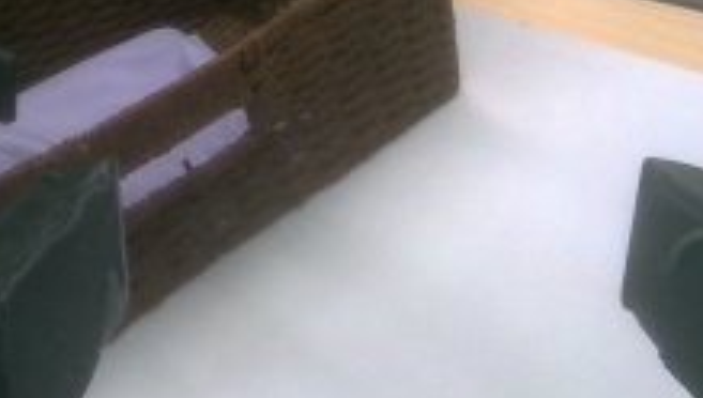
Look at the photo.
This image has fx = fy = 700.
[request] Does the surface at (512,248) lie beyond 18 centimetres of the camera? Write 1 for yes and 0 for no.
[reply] 1
